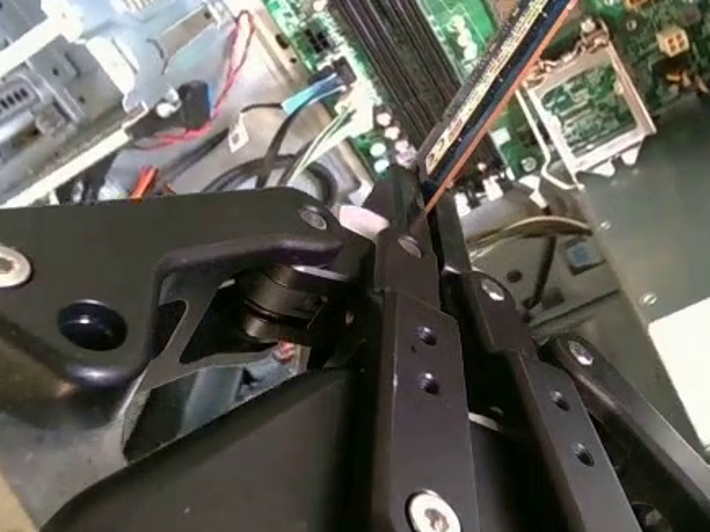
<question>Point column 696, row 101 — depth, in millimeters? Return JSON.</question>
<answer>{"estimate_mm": 332}</answer>
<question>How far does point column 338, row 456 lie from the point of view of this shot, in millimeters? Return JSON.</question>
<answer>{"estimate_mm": 75}</answer>
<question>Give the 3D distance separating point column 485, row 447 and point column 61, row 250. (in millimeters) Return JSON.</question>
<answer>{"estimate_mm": 59}</answer>
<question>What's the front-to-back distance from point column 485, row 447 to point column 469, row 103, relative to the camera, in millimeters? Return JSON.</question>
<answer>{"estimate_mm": 54}</answer>
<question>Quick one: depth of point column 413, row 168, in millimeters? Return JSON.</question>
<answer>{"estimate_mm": 153}</answer>
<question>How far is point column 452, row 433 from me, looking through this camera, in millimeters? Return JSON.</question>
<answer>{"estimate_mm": 78}</answer>
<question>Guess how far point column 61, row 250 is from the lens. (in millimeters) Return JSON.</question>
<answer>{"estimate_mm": 77}</answer>
